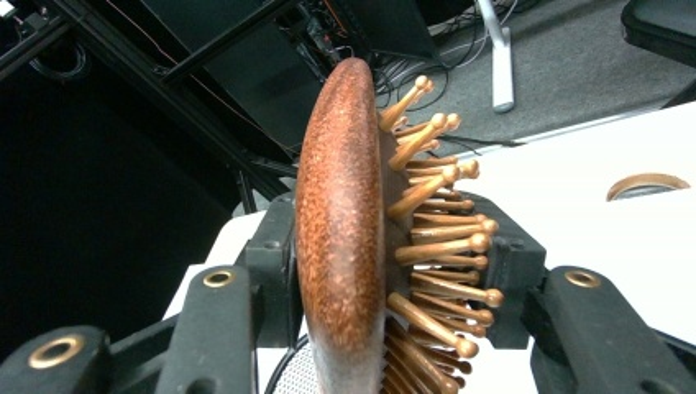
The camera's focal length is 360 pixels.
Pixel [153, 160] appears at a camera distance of 131.7 cm.
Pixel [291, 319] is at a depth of 8.0 cm.
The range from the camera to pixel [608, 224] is 24.1 cm.
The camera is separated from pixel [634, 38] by 64.9 cm.
